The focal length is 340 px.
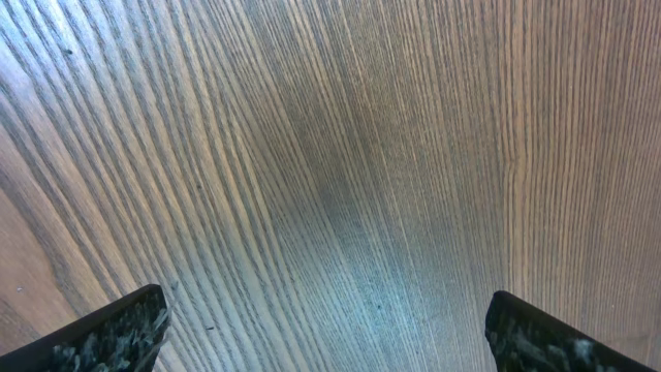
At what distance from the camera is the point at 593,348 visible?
6.2 centimetres

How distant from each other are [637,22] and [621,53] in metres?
0.013

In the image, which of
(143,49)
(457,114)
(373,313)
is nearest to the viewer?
(143,49)

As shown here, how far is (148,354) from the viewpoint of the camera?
3.38 inches

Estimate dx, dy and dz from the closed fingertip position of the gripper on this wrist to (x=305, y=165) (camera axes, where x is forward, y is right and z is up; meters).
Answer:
(0.065, -0.012, 0.044)

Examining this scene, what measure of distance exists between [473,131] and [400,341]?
0.461 feet

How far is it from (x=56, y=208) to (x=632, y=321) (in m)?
0.358

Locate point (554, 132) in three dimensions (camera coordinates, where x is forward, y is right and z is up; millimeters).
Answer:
(165, 111, 27)

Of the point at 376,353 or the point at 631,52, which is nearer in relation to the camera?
the point at 631,52

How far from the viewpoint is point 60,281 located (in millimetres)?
175

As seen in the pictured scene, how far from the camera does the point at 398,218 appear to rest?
0.583ft

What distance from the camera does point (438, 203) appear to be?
0.176 m

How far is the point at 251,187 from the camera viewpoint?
0.534ft

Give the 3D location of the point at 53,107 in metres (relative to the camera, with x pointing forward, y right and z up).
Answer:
(0.140, -0.117, 0.033)

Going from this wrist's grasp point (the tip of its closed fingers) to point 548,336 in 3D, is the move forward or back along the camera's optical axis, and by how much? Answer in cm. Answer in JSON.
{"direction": "back", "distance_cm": 2.5}

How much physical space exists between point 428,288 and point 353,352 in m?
0.066

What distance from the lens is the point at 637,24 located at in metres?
0.148

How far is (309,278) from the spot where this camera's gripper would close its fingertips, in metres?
0.096

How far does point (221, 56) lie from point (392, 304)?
0.536ft

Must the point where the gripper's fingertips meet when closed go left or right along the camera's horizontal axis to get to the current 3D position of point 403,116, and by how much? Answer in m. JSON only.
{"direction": "right", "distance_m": 0.034}

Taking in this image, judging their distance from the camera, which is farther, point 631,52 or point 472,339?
point 472,339

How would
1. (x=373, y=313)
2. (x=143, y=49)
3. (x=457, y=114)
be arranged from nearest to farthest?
(x=143, y=49)
(x=457, y=114)
(x=373, y=313)

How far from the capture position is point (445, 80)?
150mm

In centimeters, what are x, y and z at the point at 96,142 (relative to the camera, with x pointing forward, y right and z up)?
(14.7, -10.4, 2.0)

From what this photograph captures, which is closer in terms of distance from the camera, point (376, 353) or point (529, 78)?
point (529, 78)

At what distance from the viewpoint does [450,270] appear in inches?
7.70

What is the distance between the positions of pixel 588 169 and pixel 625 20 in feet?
0.235
